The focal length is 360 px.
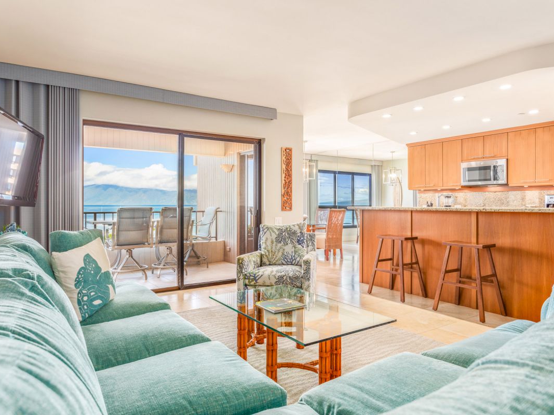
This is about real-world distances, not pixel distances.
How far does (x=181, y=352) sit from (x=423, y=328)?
7.60 ft

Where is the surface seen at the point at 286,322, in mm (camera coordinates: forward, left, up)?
(2072, -55, -664)

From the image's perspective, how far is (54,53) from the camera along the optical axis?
11.2 feet

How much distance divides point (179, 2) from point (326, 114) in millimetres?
3444

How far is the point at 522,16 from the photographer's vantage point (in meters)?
2.67

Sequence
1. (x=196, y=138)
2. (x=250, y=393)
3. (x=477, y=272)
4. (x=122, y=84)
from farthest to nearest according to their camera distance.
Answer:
(x=196, y=138)
(x=122, y=84)
(x=477, y=272)
(x=250, y=393)

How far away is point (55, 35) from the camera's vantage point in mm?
3054

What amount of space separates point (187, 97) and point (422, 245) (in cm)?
347

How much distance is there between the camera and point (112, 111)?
14.0ft

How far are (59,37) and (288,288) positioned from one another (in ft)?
9.37

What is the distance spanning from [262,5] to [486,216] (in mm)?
2972

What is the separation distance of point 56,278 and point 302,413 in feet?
5.64

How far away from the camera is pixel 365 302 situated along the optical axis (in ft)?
13.1

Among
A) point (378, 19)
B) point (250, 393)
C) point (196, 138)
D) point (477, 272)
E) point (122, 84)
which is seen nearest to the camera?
point (250, 393)

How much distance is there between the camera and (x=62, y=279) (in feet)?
7.05

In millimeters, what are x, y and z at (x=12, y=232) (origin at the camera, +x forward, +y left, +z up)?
(2526, 1811, -169)

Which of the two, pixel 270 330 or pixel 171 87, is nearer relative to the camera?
pixel 270 330

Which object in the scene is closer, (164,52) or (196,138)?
(164,52)

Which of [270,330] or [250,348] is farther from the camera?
[250,348]

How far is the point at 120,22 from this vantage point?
2845 millimetres

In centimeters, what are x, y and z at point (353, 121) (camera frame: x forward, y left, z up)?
(526, -112, 126)

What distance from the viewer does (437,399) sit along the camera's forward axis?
0.45 metres

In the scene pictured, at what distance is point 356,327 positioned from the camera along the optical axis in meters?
1.94
